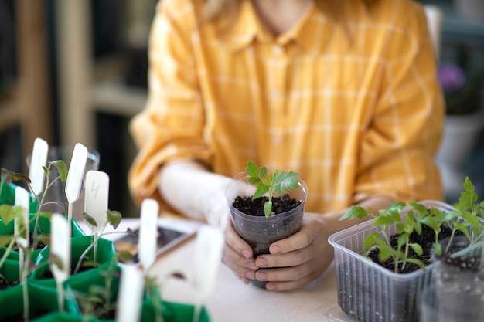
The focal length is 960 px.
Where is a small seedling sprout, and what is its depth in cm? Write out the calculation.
Location: (270, 183)
Edge pixels: (248, 178), (298, 188)
Size in the image = sqrt((298 - 248)^2 + (188 - 178)^2) = 51 px
Physical size: about 4.9 cm
Distance = focal length * physical size / size in the image = 960 * 4.9 / 51 = 92.2 cm
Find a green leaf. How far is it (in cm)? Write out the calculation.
Location: (355, 213)
Edge pixels: (339, 218), (366, 211)
Size in the image = sqrt((366 - 339)^2 + (218 - 211)^2) = 28 px
Physical size: about 2.6 cm
Distance = focal length * physical size / size in the image = 960 * 2.6 / 28 = 89.1 cm
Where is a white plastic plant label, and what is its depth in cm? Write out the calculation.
Location: (148, 232)
Edge pixels: (145, 271), (150, 199)
Size in the image = sqrt((150 - 145)^2 + (271 - 199)^2) = 72 px
Physical size: about 6.3 cm
Distance = focal length * physical size / size in the image = 960 * 6.3 / 72 = 84.0 cm
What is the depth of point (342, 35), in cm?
131.7
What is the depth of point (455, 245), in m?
0.888
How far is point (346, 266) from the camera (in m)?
0.917
